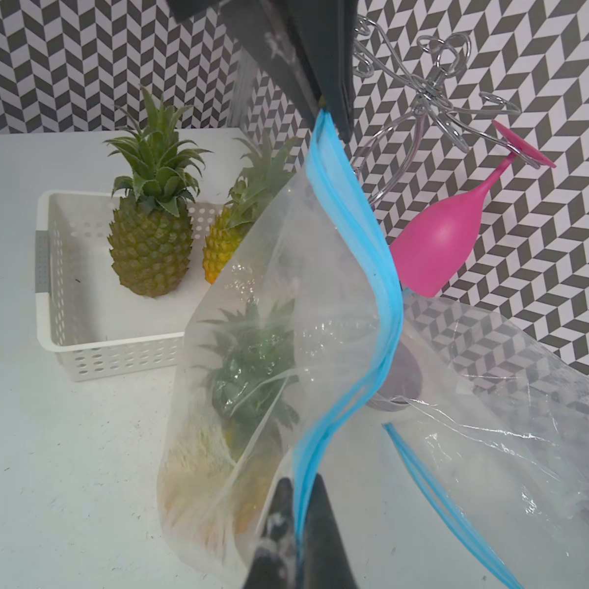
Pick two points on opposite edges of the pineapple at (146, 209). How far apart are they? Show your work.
Physical size ≈ 21.3 cm
Opposite edges: (133, 292), (163, 105)
Size in the image = √((163 − 133)² + (292 − 105)²) = 189 px
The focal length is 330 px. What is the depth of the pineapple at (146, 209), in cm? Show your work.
Distance from the camera = focal length × physical size / size in the image = 330 × 21.3 / 189 = 37.2 cm
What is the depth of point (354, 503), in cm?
39.3
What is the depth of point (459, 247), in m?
0.368
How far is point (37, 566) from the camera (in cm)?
27.5
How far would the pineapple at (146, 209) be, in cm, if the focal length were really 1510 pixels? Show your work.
Distance from the camera = focal length × physical size / size in the image = 1510 × 21.3 / 189 = 170.2 cm
